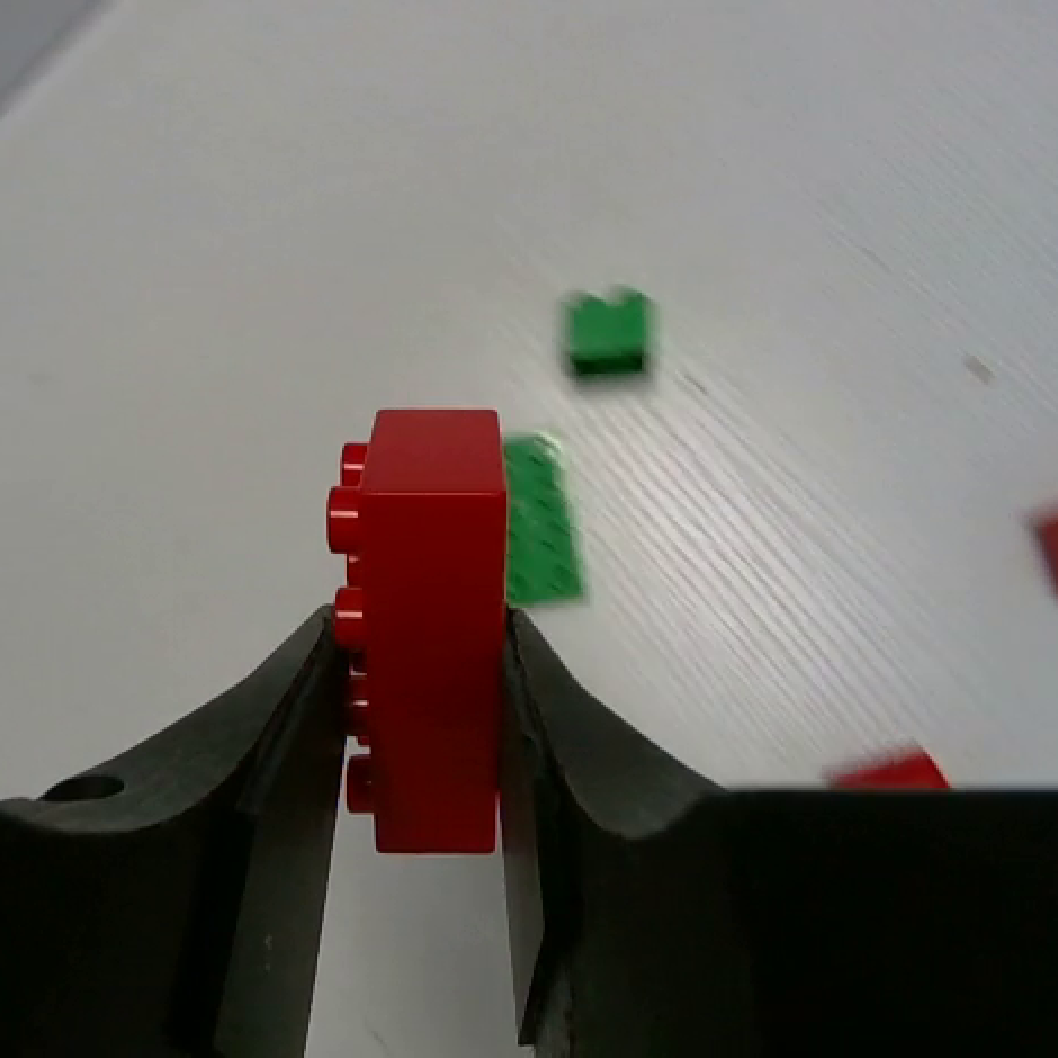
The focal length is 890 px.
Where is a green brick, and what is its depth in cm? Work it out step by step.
Pixel: (543, 568)
Edges: (542, 437), (545, 601)
Apparent size = √((545 − 542)² + (601 − 437)²) = 164 px
Physical size ≈ 6.1 cm
Distance from the camera = focal length × physical size ÷ apparent size = 890 × 6.1 ÷ 164 = 33.1 cm
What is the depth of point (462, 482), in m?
0.115
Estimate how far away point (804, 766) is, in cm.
30.7
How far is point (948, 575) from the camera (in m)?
0.307
